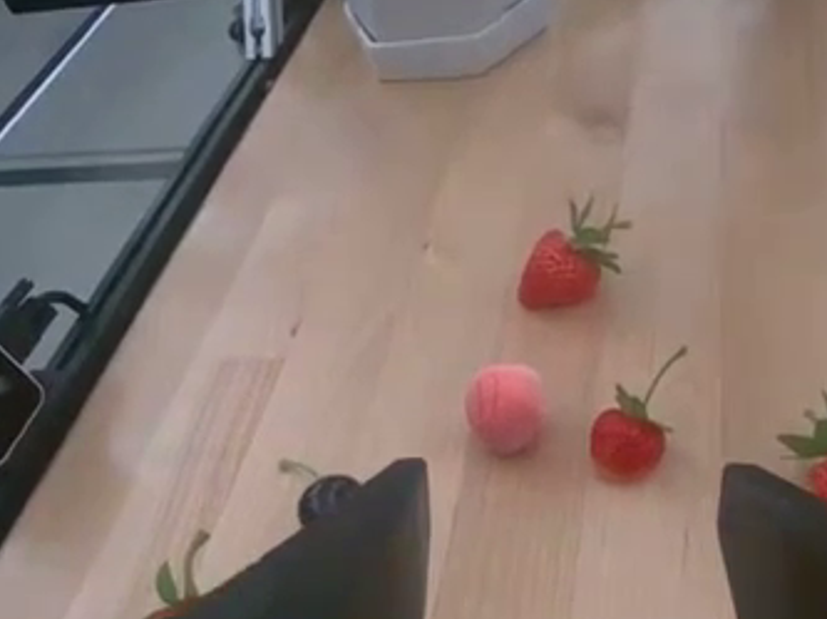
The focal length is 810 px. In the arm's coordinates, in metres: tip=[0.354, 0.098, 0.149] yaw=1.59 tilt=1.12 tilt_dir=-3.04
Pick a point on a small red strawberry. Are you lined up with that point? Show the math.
Small red strawberry: at (564, 264)
Going straight down, the gripper lands: below the picture
Error right in the picture ≈ -0.006 m
Error up in the picture ≈ 0.210 m
Picture right, in the arm's axes = (cos(yaw), sin(yaw)) = (cos(1.59), sin(1.59)) = (-0.019, 1.000)
Picture up, in the arm's axes = (-sin(yaw), cos(yaw)) = (-1.000, -0.019)
Move = error right × picture right + error up × picture up = -0.006 × (-0.019, 1.000) + 0.210 × (-1.000, -0.019) = (-0.210, -0.010) m
Goal = tip + move = (0.354, 0.098) + (-0.210, -0.010) = (0.144, 0.088) m
Distance to move = √((-0.210)² + (-0.010)²) = 0.210 m
Lined up (within 0.02 m)? 0.210 ≥ 0.02, so no
